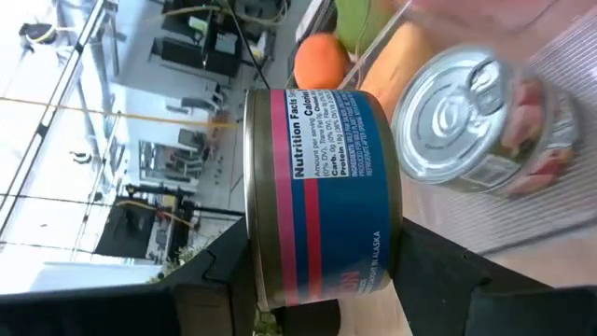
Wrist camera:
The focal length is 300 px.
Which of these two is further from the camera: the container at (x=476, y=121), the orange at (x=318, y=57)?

The orange

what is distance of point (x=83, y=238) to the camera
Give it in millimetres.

3235 millimetres

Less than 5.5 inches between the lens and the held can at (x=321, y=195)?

Yes

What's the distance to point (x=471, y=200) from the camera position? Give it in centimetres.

23.7 centimetres

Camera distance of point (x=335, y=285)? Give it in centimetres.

8.9 centimetres

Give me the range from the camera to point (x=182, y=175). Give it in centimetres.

372.4 centimetres

